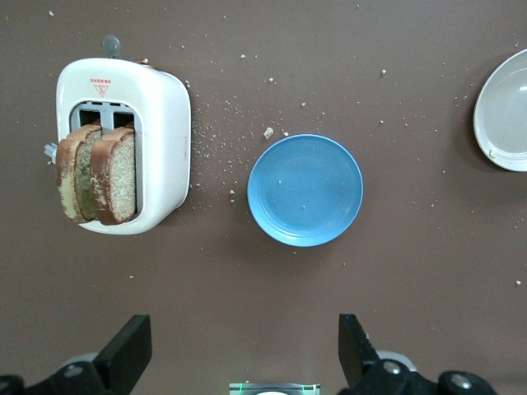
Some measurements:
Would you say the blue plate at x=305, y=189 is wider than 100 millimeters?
yes
